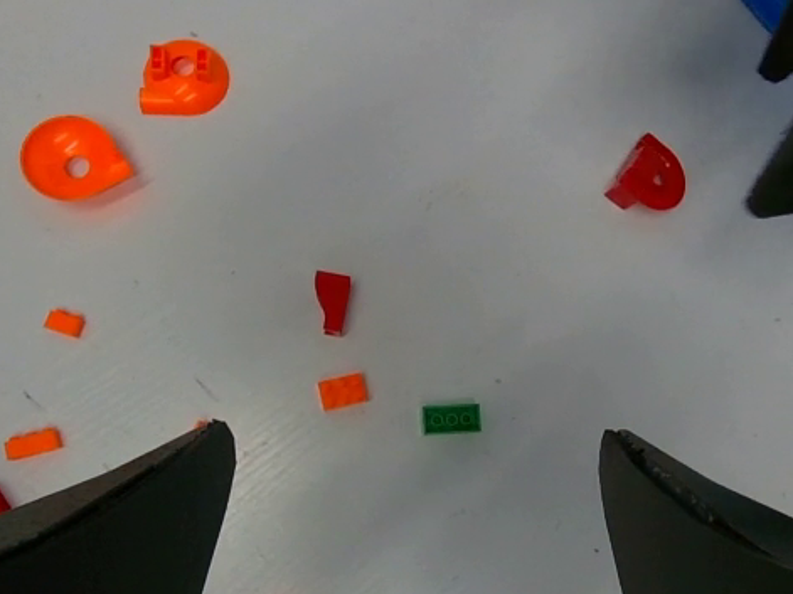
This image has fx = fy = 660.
A vertical line sweeps across the photo from right to left. Which does it reach last, the small red lego seen at <332, 288> or the small orange brick seen at <29, 445>?

The small orange brick

In a mirrored copy of the camera image, which side of the red arched lego seen at <650, 179> would the small red lego seen at <332, 288> appear on: right or left?

Right

Cropping away the lower part of the picture bit by bit, which of the small red lego seen at <332, 288> or the orange lego seen at <186, 74> is the last to remain?

The orange lego

When shrinking the frame from the left edge only, which survives the crop longest, the small orange brick seen at <29, 445> or the orange lego seen at <186, 74>?

The orange lego

Pushing the red arched lego seen at <650, 179> over toward the orange lego seen at <186, 74>: left or right, camera view?

Left

Picture a shutter sliding up over the image from the bottom. Which gets covered first: the orange lego seen at <186, 74> or the red arched lego seen at <650, 179>?

The red arched lego

